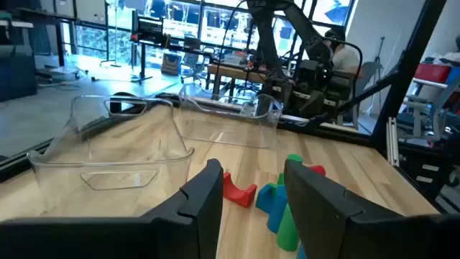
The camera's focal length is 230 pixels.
In a coordinate system for this image where y increases upward, would the green cylinder located at (x=288, y=236) get a lower y value than the small red arch block located at (x=240, y=196)?
yes

Could a small leftward step, from the camera's view, help line the gripper up with the green cylinder located at (x=288, y=236)?
no

